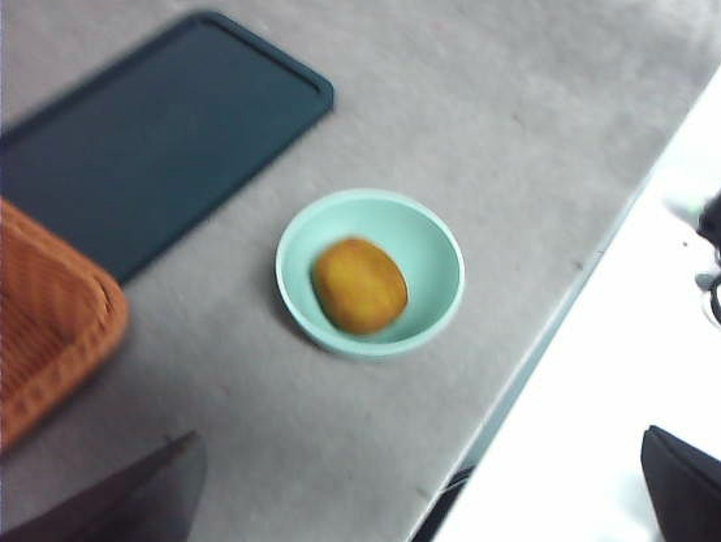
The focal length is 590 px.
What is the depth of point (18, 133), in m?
0.444
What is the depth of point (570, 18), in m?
0.633
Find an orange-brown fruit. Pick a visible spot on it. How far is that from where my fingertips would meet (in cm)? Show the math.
Where the fingertips would meet: at (431, 445), depth ≈ 12.3 cm
Orange-brown fruit: at (361, 284), depth ≈ 38.6 cm
Forward = object depth − fingertip depth = 38.6 − 12.3 = 26.3 cm
Right of the fingertips ≈ -4.4 cm
Down from the fingertips ≈ -4.2 cm
Total distance = √(forward² + right² + down²) = √(26.3² + (-4.4)² + (-4.2)²) = 27.0 cm
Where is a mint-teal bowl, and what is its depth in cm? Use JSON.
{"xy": [439, 244], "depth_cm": 41.7}
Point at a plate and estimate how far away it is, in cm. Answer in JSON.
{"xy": [156, 132], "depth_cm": 46.8}
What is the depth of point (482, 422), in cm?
40.0
